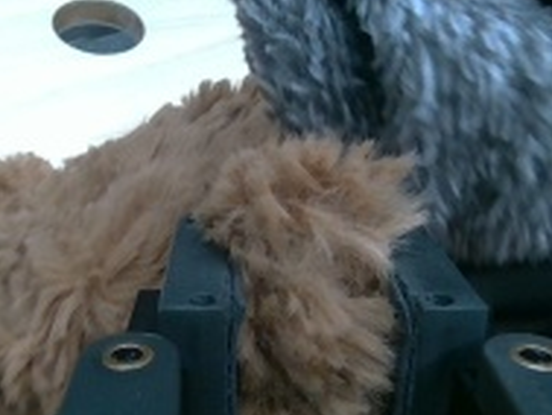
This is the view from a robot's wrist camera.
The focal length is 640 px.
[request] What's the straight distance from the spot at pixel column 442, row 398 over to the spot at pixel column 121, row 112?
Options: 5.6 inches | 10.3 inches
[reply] 10.3 inches
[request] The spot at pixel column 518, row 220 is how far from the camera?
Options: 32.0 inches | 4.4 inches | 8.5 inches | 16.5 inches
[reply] 4.4 inches
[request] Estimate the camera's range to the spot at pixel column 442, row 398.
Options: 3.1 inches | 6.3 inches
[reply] 3.1 inches
